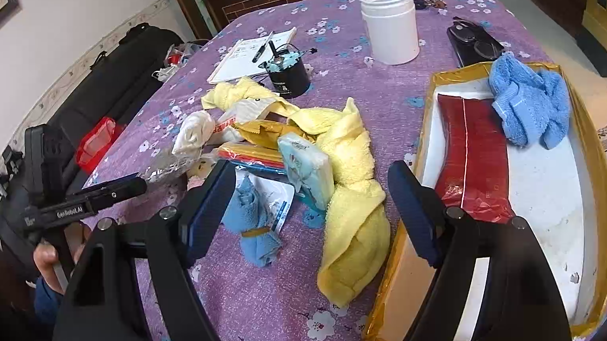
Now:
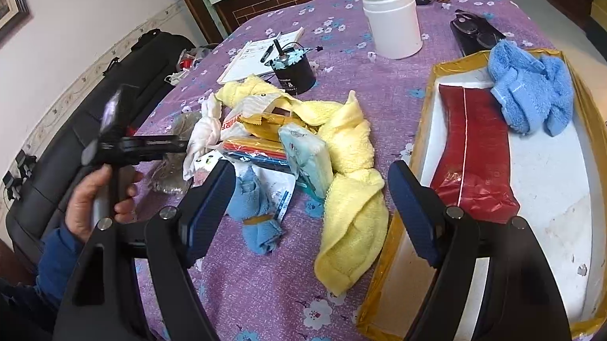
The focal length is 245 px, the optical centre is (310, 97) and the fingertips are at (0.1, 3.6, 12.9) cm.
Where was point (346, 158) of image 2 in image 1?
[347, 170]
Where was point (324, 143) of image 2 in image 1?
[327, 156]
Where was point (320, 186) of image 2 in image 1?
[321, 199]
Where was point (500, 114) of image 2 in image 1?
[500, 128]
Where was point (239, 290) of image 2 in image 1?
[238, 302]
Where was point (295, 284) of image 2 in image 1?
[296, 296]
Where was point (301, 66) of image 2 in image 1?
[296, 69]
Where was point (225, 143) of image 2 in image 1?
[220, 151]
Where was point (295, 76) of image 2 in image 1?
[289, 79]
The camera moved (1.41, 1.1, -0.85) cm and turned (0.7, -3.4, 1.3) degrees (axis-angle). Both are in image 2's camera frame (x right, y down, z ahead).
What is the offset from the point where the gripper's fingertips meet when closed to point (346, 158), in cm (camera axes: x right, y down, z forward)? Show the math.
Match in image 1: (347, 170)
Lens distortion: small
Without the rotation = (347, 170) rotated by (-0.7, 3.4, -1.3) degrees = (364, 173)
Disparity in x = 364 − 346 = 18 px
Pixels from centre = 364 − 310 = 54 px
Depth = (focal length × move right − pixels from centre × move ahead) ÷ disparity = (245 × 1.41 − 54 × (-0.85)) ÷ 18 = (345.45 − (-45.9)) ÷ 18 = 391.35 ÷ 18 = 21.7 cm
Right of the camera = (x − centre x) × depth ÷ focal length = (346 − 310) × 21.7 ÷ 245 = 3.2 cm
Down from the camera = (y − centre y) × depth ÷ focal length = (158 − 97) × 21.7 ÷ 245 = 5.4 cm
From the fingertips = (right, down, depth) − fingertips = (3.2, 5.4, 21.7) − (0.1, 3.6, 12.9) = (3.1, 1.8, 8.8) cm
Between the fingers? no
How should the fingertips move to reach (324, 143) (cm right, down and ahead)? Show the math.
Match in image 1: (327, 156)
Lens distortion: small
Without the rotation = (327, 156) rotated by (-0.7, 3.4, -1.3) degrees = (343, 159)
Disparity in x = 343 − 324 = 19 px
Pixels from centre = 343 − 310 = 33 px
Depth = (focal length × move right − pixels from centre × move ahead) ÷ disparity = (245 × 1.41 − 33 × (-0.85)) ÷ 19 = (345.45 − (-28.05)) ÷ 19 = 373.5 ÷ 19 = 19.7 cm
Right of the camera = (x − centre x) × depth ÷ focal length = (324 − 310) × 19.7 ÷ 245 = 1.1 cm
Down from the camera = (y − centre y) × depth ÷ focal length = (143 − 97) × 19.7 ÷ 245 = 3.7 cm
From the fingertips = (right, down, depth) − fingertips = (1.1, 3.7, 19.7) − (0.1, 3.6, 12.9) = (1.0, 0.1, 6.8) cm
Between the fingers? no
